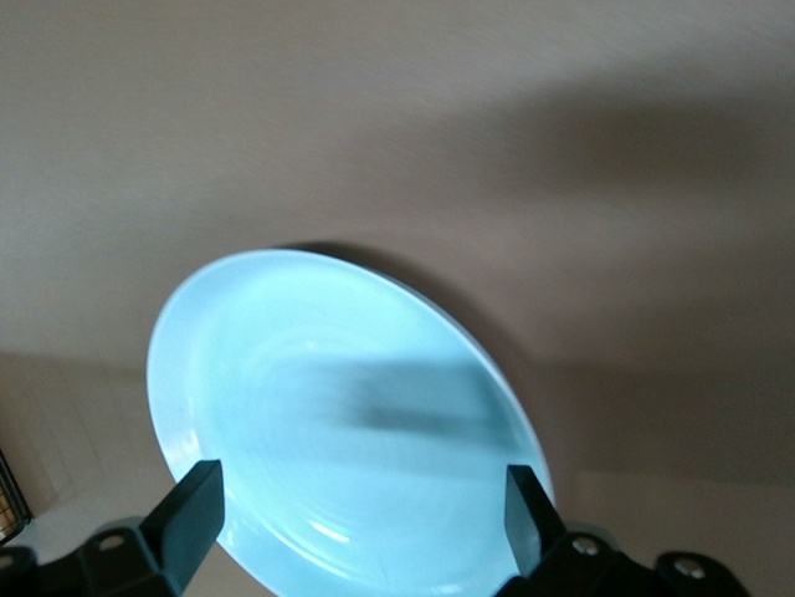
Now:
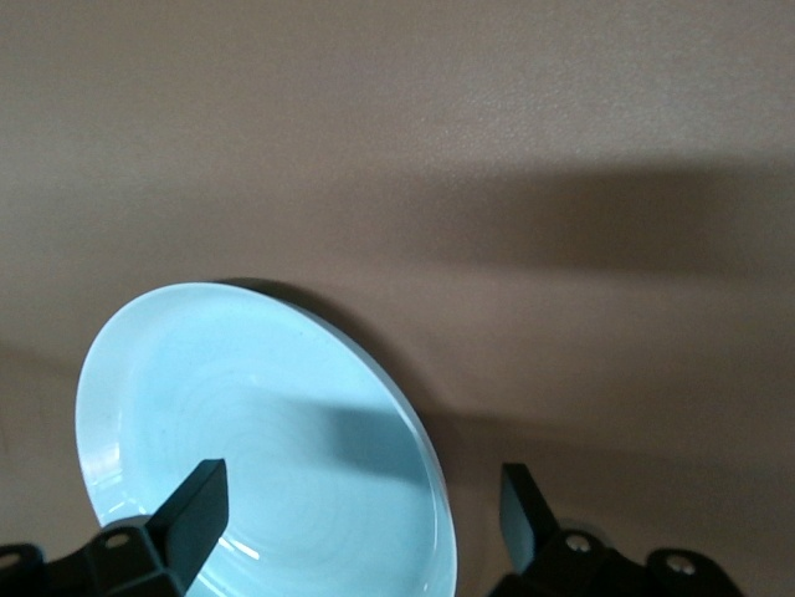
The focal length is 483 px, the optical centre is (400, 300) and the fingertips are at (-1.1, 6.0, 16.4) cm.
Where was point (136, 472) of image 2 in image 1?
[215, 455]
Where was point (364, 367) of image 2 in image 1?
[422, 311]
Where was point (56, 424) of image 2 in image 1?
[135, 425]
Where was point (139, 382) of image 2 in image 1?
[203, 368]
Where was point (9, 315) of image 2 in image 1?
[73, 331]
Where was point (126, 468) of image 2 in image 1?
[205, 453]
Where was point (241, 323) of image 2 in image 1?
[289, 291]
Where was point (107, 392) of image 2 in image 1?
[175, 383]
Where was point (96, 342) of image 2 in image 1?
[155, 336]
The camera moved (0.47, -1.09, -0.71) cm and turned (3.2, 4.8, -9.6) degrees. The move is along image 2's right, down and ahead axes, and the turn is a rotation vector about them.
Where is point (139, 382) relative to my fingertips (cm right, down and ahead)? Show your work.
Same point in image 1: (203, 368)
Lens distortion: small
With the camera's turn undone = (203, 368) rotated by (-3.2, -4.8, 9.6) degrees = (141, 360)
Shift in y = 360 − 382 = -22 px
Pixels from centre = 360 − 300 = 60 px
Depth = (focal length × move down − pixels from centre × move ahead) / shift = (483 × (-1.09) − 60 × (-0.71)) / (-22) = (-526.47 − (-42.6)) / (-22) = -483.87 / (-22) = 22.0 cm
Right of the camera = (x − centre x) × depth / focal length = (139 − 400) × 22.0 / 483 = -11.9 cm
Down from the camera = (y − centre y) × depth / focal length = (382 − 300) × 22.0 / 483 = 3.7 cm
Offset = (right, down, depth) − fingertips = (-11.9, 3.7, 22.0) − (-1.1, 6.0, 16.4) = (-10.8, -2.3, 5.6) cm
Would the fingertips close on that exact spot? no
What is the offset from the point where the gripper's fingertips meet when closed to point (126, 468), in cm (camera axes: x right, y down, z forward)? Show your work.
Same point in image 1: (205, 453)
Lens distortion: small
With the camera's turn undone = (205, 453) rotated by (-3.2, -4.8, 9.6) degrees = (125, 450)
Shift in y = 450 − 468 = -18 px
Pixels from centre = 450 − 300 = 150 px
Depth = (focal length × move down − pixels from centre × move ahead) / shift = (483 × (-1.09) − 150 × (-0.71)) / (-18) = (-526.47 − (-106.5)) / (-18) = -419.97 / (-18) = 23.3 cm
Right of the camera ≈ -13.4 cm
Down from the camera ≈ 8.2 cm
Offset = (right, down, depth) − fingertips = (-13.4, 8.2, 23.3) − (-1.1, 6.0, 16.4) = (-12.3, 2.2, 6.9) cm
Would the fingertips close on that exact spot? no
